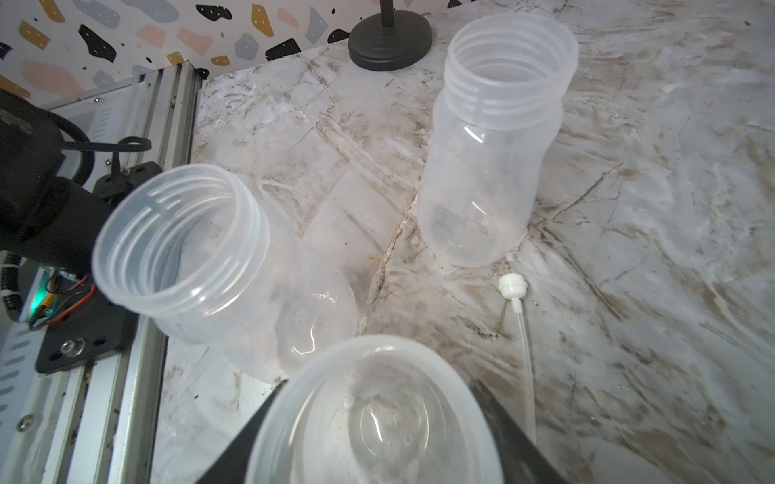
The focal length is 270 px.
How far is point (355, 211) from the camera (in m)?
0.255
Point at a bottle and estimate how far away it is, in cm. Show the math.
Position in the image: (512, 54)
Opposite edges: (433, 122), (544, 153)
Apparent size = sqrt((544 - 433)**2 + (153 - 122)**2) = 115 px
True size ~ 5.7 cm
Distance = focal length * true size / apparent size = 270 * 5.7 / 115 = 13.4 cm
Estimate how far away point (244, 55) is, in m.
0.442
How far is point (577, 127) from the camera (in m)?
0.269
